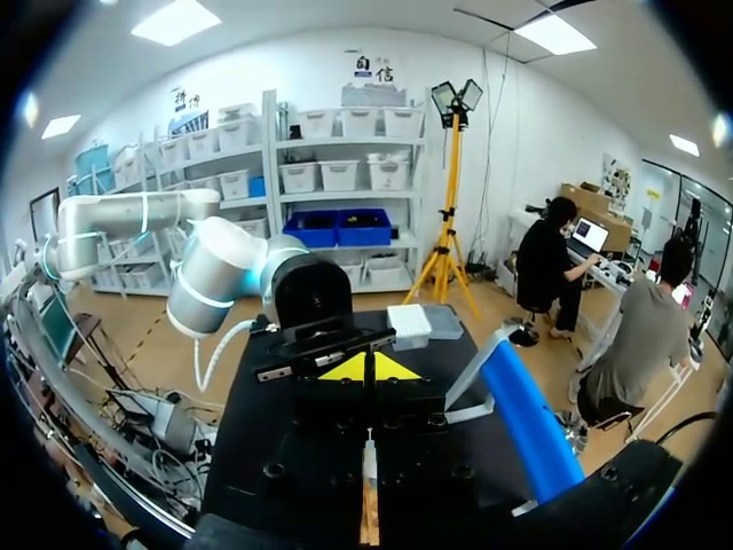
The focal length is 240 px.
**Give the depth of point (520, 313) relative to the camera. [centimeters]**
Approximately 197.4 cm.

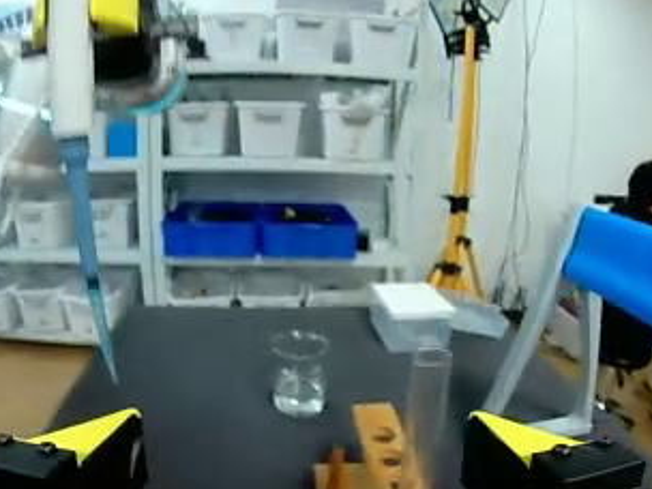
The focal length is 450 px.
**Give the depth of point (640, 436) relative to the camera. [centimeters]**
Approximately 148.3 cm.

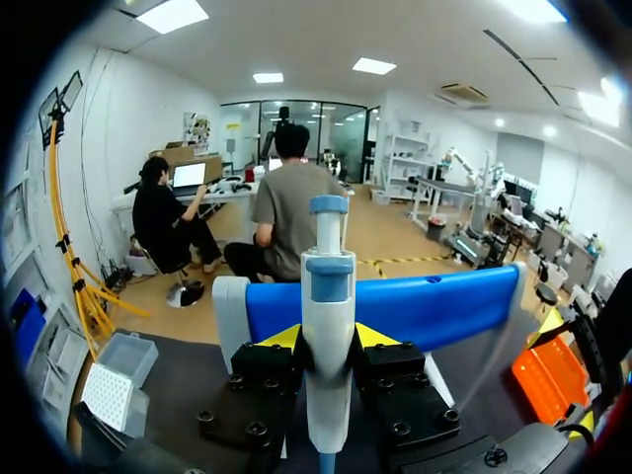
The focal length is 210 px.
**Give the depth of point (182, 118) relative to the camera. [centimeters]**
Approximately 256.6 cm.

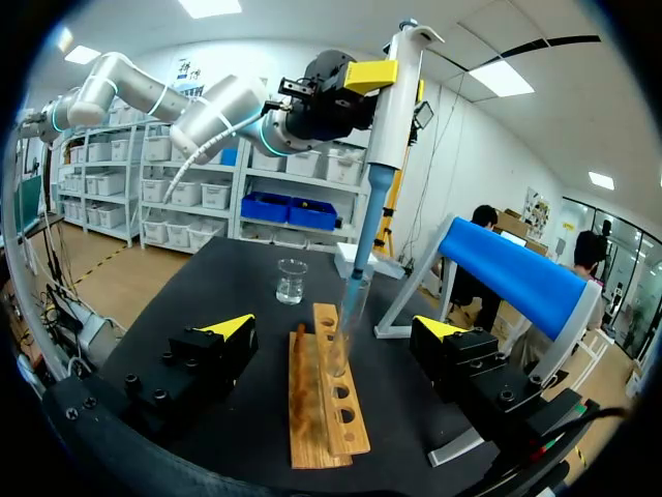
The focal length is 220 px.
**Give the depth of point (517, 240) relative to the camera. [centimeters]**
Approximately 154.1 cm.

